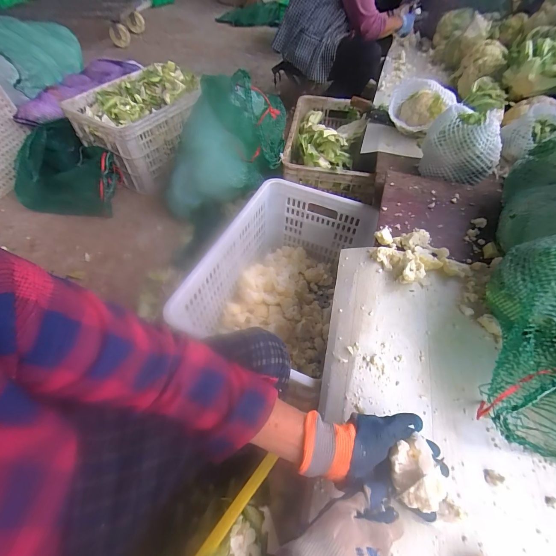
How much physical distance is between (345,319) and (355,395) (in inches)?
5.78

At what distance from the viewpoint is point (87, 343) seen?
0.767 feet

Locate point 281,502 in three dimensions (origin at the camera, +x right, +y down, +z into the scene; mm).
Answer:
(6, 381, 482)

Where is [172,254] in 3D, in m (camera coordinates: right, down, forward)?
(-0.409, -0.092, 1.100)

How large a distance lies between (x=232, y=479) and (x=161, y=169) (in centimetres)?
122.1

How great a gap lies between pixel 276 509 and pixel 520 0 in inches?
74.37

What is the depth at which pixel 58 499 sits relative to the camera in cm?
24.1

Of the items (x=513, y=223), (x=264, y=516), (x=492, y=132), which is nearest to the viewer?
(x=264, y=516)

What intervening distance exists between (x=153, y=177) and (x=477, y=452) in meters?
1.392

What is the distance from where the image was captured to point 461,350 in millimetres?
492

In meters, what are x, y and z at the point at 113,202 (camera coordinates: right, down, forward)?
(-0.718, -0.332, 1.245)

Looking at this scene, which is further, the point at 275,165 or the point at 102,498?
the point at 275,165

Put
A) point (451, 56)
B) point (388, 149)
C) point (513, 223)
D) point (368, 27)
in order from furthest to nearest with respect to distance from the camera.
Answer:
point (451, 56) > point (368, 27) > point (388, 149) > point (513, 223)

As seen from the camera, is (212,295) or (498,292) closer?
(498,292)

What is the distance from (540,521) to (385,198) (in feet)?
2.145

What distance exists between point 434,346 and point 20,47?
70.16 inches

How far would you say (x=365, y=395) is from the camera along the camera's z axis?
45.0 cm

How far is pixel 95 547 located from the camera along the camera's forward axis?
1.000ft

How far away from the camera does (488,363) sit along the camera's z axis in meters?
0.478

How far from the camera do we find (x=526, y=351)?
1.223ft

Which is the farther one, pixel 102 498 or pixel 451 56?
pixel 451 56

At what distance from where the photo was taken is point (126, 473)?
34.1 centimetres

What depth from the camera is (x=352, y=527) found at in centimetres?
26.9
